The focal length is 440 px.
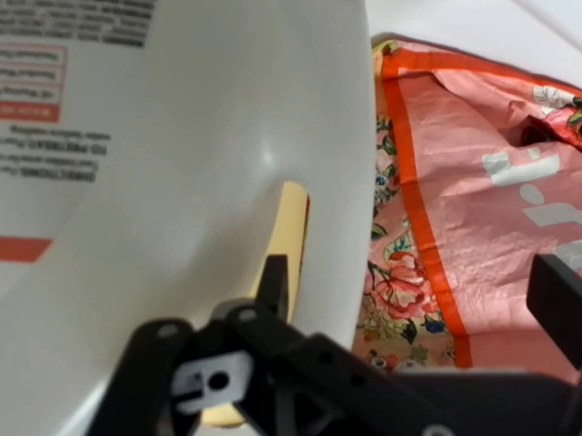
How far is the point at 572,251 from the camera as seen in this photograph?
0.810 feet

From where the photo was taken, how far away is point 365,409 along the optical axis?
2.96 inches

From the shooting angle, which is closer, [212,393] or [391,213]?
[212,393]

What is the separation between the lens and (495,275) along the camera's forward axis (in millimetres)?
243

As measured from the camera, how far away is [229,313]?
0.117 metres

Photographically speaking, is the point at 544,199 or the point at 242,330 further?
the point at 544,199

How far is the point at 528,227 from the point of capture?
0.250m

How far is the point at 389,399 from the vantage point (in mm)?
77

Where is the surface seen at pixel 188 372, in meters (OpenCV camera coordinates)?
(-0.024, 0.036, 0.107)

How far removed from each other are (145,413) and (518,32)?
0.788 ft

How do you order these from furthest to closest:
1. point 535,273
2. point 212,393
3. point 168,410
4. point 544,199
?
1. point 544,199
2. point 535,273
3. point 212,393
4. point 168,410

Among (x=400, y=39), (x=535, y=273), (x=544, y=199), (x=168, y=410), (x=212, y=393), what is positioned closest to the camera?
(x=168, y=410)

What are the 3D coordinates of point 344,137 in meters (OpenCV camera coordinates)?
(0.018, -0.026, 0.145)

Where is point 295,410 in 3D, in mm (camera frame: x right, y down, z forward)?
(1, 43, 99)

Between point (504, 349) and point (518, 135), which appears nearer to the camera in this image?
point (504, 349)

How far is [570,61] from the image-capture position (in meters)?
0.240

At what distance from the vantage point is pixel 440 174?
0.834ft

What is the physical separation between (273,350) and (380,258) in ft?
0.584

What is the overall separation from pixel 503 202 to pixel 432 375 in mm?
195

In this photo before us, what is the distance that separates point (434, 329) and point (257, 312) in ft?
0.622

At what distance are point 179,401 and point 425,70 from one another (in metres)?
0.223

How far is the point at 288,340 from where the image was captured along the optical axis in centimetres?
10.0

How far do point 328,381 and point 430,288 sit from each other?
188 mm
